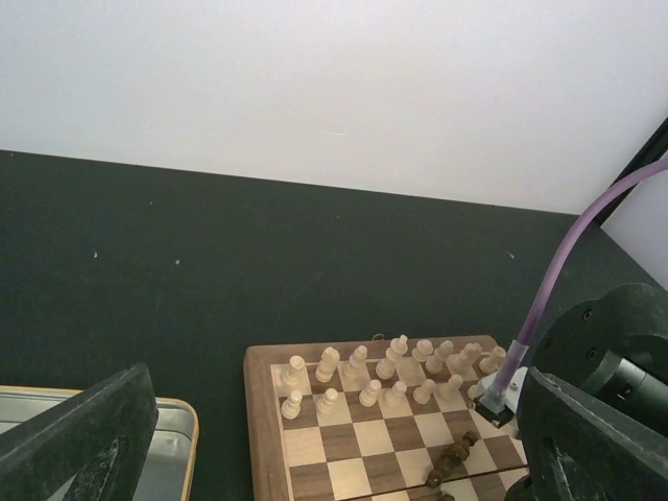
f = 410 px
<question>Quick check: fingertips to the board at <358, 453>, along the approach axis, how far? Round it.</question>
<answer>Close to 0.16 m.</answer>
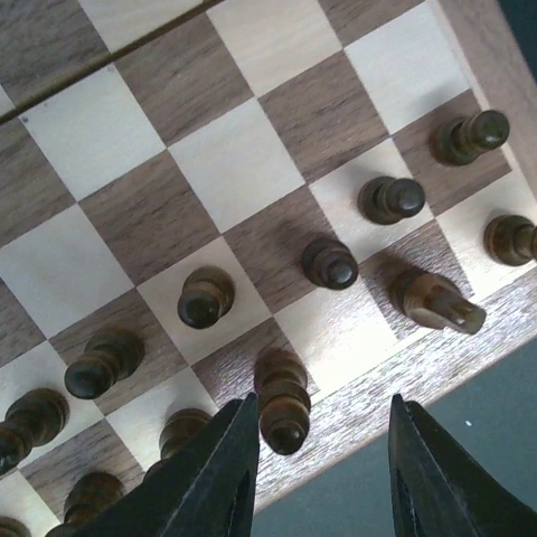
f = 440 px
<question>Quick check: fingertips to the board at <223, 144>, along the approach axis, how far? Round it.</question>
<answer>Close to 0.06 m.</answer>
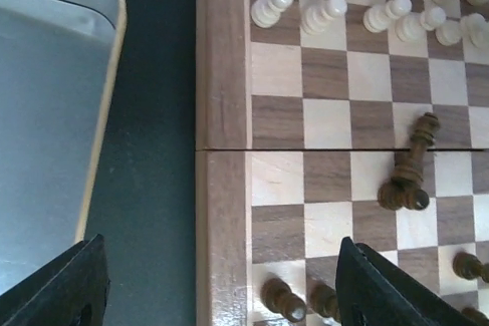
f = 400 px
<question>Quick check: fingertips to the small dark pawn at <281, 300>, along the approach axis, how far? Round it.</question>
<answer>Close to 0.06 m.</answer>
